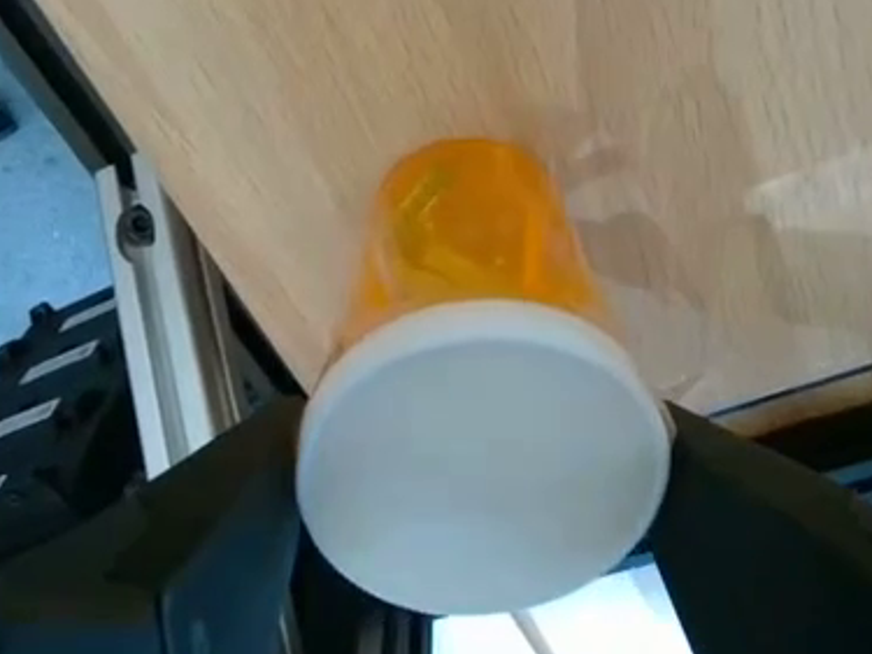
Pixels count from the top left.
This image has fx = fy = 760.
Operator: From this photo, how wide is the white cap at (487, 441)?
Options: 4.2 centimeters | 27.5 centimeters | 14.7 centimeters | 7.9 centimeters
Robot: 4.2 centimeters
